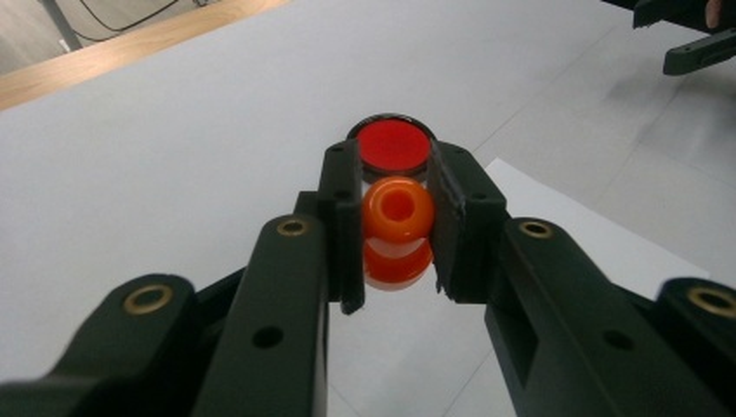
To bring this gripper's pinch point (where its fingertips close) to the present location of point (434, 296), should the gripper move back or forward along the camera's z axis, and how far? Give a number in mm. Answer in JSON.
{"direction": "forward", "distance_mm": 108}

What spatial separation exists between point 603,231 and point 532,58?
21.6 cm

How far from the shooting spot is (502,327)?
7.9 centimetres

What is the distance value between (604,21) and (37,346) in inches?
23.08

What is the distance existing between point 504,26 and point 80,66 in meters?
0.448

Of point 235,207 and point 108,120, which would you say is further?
point 108,120

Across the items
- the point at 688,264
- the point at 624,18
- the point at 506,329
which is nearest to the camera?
the point at 506,329

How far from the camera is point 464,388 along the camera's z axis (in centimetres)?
18.5

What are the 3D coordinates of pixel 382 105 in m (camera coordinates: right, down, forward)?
(0.013, -0.089, 0.324)

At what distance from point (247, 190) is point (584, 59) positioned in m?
0.359

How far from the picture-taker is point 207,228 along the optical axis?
238mm

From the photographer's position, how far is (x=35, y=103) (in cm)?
30.7

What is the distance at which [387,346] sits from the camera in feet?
0.644

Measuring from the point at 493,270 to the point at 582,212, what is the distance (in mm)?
210

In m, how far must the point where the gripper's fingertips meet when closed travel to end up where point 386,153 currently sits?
0.167

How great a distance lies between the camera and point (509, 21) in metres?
0.431

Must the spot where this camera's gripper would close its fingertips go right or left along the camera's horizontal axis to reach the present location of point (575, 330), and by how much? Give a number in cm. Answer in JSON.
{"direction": "right", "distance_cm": 2.5}

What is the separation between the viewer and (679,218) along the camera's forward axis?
0.259 m

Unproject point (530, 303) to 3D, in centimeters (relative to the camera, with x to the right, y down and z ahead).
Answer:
(2.8, 1.7, 6.6)

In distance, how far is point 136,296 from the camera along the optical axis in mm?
61

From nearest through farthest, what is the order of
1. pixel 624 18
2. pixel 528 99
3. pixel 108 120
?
pixel 108 120 → pixel 528 99 → pixel 624 18

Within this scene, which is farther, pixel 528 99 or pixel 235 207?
pixel 528 99

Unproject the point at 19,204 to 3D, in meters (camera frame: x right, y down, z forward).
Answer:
(-0.226, -0.003, 0.243)

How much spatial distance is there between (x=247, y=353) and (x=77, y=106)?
0.354m

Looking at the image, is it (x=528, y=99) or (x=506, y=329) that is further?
(x=528, y=99)

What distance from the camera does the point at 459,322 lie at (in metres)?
0.206

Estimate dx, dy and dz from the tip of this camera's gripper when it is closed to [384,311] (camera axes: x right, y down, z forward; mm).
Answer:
(4, 62, 101)
